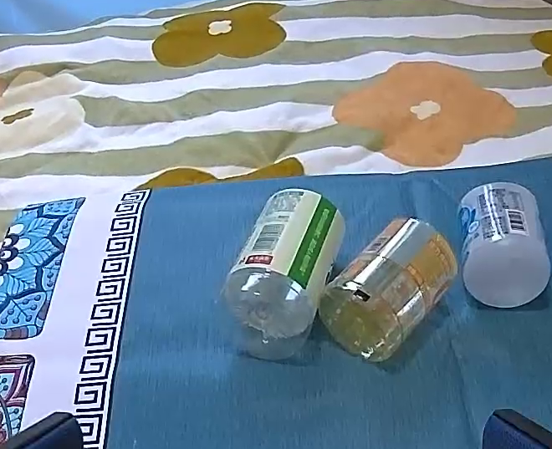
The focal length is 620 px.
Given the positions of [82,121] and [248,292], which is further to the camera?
[82,121]

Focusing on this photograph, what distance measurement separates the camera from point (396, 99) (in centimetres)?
98.4

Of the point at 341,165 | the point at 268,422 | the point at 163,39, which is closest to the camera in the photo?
the point at 268,422

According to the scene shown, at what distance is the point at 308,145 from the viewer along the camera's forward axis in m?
0.914

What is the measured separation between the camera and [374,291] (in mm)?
362

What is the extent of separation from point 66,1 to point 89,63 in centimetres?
55.3

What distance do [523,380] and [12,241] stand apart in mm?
432

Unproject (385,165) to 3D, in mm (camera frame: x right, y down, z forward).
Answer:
(153, -84, 865)

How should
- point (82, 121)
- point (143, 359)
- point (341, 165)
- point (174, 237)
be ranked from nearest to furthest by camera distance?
point (143, 359) < point (174, 237) < point (341, 165) < point (82, 121)

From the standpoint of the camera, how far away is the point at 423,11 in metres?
1.216

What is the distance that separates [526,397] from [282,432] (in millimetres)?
155

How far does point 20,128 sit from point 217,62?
0.374 metres

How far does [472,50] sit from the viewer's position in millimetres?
1093

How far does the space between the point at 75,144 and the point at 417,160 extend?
542 mm

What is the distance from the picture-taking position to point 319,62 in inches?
42.68

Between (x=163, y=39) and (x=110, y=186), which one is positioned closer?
(x=110, y=186)

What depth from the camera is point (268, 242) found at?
0.400 metres

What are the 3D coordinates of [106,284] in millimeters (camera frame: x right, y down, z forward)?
(-132, 46, 473)

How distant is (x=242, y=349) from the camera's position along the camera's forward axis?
0.407m

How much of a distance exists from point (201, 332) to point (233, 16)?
954 millimetres

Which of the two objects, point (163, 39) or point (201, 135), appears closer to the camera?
point (201, 135)

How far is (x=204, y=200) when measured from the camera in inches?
21.39

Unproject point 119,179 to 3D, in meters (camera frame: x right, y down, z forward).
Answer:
(-0.232, -0.069, 0.906)
